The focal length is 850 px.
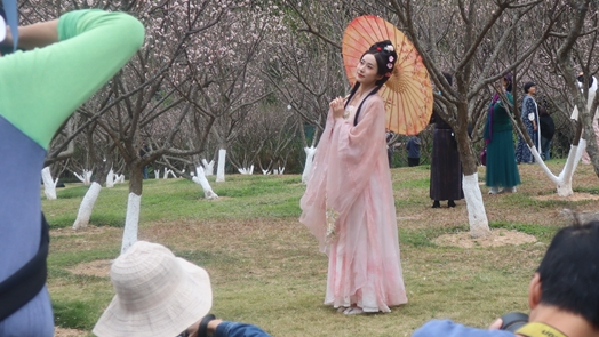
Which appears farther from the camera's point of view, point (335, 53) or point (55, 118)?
point (335, 53)

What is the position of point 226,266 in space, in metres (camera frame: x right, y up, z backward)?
(-0.71, -0.97, -8.45)

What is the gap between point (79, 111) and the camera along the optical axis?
27.5 feet

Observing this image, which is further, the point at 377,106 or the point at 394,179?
the point at 394,179

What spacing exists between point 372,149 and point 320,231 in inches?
28.7

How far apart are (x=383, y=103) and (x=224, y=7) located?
10.7 feet

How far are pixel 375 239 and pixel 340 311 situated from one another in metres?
0.59

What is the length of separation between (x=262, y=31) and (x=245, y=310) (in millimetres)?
6577

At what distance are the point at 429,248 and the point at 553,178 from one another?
3.53 metres

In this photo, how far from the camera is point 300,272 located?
26.3 feet

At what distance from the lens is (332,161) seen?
612 centimetres

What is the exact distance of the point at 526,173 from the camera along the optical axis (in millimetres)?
15298

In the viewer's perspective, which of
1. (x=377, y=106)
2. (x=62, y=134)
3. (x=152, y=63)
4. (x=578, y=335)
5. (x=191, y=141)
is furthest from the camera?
(x=191, y=141)

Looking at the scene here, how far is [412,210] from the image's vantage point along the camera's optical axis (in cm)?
1179

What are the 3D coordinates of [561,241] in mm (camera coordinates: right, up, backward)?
(539, -151, -1717)

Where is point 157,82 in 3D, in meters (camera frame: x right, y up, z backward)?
(-1.41, 0.85, -8.47)

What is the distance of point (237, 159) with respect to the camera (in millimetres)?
24536

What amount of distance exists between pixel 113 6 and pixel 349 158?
2.76m

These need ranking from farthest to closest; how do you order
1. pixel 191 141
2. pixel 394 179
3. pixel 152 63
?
pixel 191 141 > pixel 394 179 > pixel 152 63

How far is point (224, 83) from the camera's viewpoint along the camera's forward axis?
14405 mm

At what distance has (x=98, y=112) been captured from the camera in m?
7.31

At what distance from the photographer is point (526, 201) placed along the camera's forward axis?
11654 millimetres
